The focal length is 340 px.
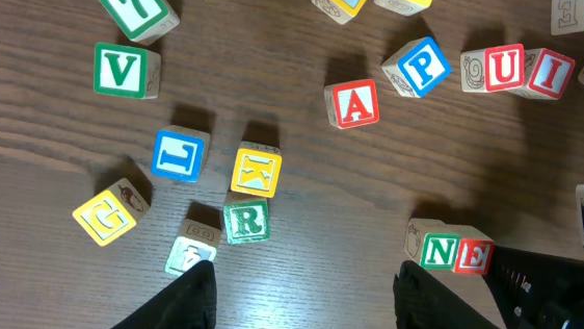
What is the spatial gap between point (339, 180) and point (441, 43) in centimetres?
13.1

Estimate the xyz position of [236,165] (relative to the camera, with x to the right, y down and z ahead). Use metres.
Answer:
(-0.037, 0.000, 0.226)

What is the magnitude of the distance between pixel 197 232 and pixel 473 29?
0.846 ft

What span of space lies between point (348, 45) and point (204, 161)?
0.441 feet

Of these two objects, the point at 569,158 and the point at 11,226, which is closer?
the point at 11,226

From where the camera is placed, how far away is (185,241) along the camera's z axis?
23.5 cm

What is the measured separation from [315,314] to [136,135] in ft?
0.677

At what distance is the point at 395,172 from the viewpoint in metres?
0.271

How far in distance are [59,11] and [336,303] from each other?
0.300 metres

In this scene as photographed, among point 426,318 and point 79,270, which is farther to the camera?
point 79,270

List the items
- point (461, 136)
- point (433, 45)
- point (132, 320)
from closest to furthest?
point (132, 320) → point (433, 45) → point (461, 136)

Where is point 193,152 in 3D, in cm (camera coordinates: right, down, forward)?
(-6.4, -0.8, 22.2)

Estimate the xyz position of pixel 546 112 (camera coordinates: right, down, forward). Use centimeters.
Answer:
(21.3, -4.3, 27.3)

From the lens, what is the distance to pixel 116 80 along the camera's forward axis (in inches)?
8.19

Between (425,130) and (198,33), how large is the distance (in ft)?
0.609

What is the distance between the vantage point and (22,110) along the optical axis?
0.769 feet

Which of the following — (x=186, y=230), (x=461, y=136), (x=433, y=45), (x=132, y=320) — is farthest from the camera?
(x=461, y=136)

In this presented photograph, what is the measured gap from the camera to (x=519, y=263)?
0.787ft

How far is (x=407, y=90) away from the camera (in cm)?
23.7

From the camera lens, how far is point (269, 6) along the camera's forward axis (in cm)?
23.5

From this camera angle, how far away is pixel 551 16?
0.839ft

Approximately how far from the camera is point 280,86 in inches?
9.76

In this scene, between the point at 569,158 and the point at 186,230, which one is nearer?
the point at 186,230
